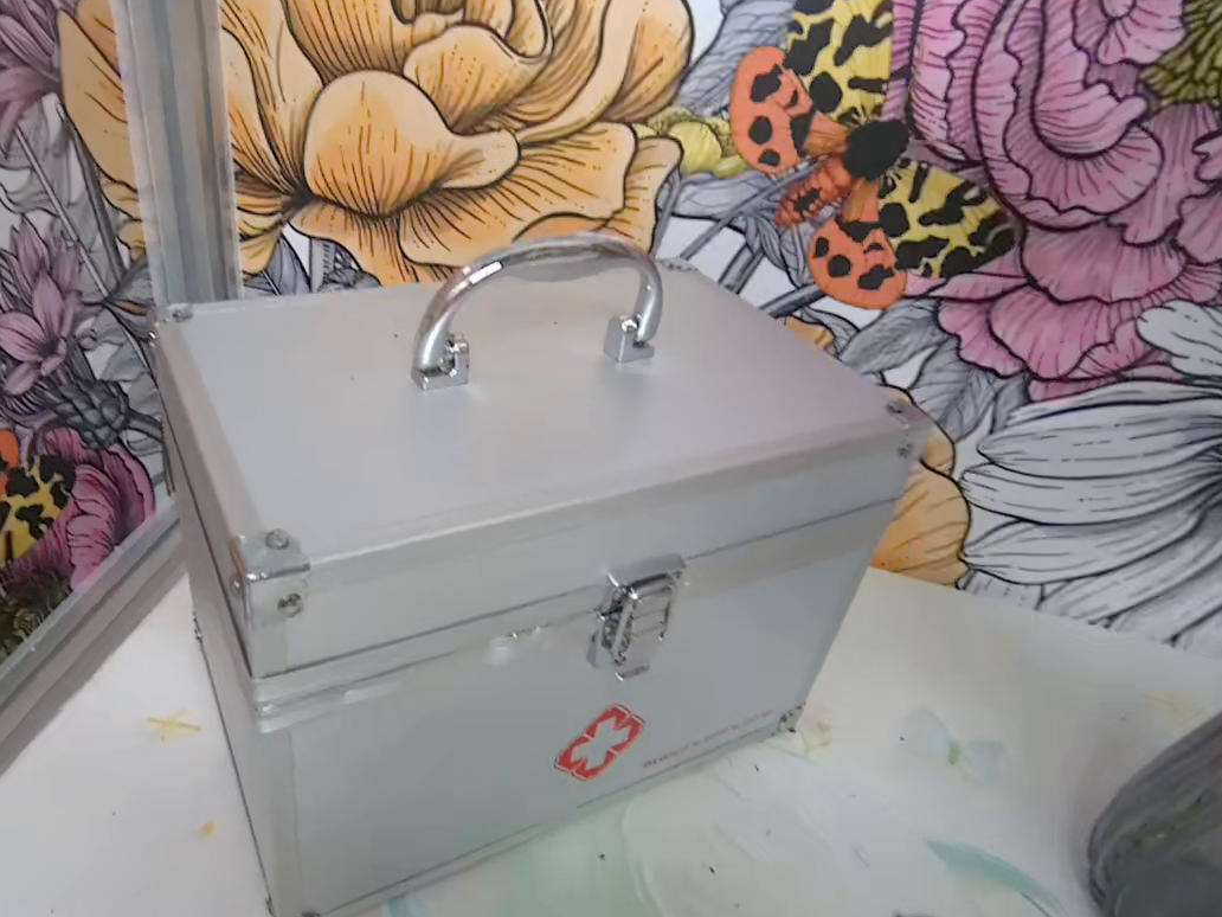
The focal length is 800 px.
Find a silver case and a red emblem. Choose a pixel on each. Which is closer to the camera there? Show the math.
Silver case: pixel (399, 615), depth ≈ 21.2 cm
Red emblem: pixel (612, 733), depth ≈ 30.1 cm
Comparison: 21.2 < 30.1
Closer: silver case
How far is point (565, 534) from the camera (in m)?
0.228
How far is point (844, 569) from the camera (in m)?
0.315
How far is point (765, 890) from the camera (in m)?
0.317
